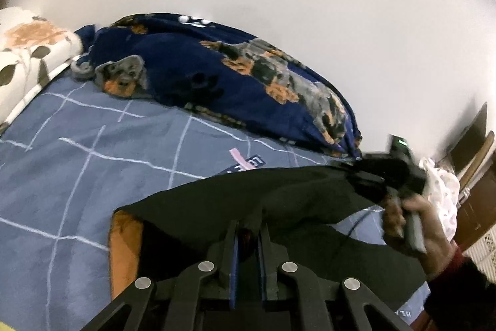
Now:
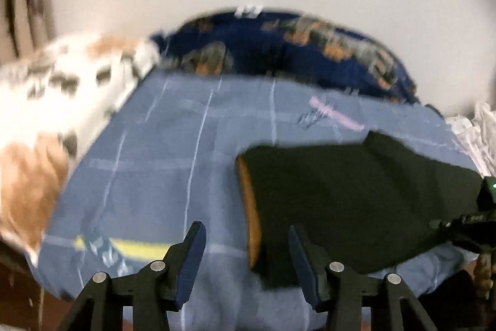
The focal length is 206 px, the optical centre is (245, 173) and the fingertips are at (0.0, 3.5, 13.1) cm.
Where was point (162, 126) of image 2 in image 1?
[35, 169]
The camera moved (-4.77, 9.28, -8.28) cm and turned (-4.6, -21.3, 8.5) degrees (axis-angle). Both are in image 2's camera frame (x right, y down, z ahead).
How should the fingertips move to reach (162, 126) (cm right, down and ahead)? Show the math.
In image 1: (35, 169)
Lens distortion: too large to triangulate
Depth ≈ 32.2 cm
Right of the camera ≈ -14.0 cm
Down from the camera ≈ -8.0 cm
From the fingertips = (right, down, depth) − fingertips = (-14.0, -8.0, 32.2) − (0.0, 3.5, 13.1) = (-14.0, -11.5, 19.1) cm
If I closed now, would that point be between the fingertips? no
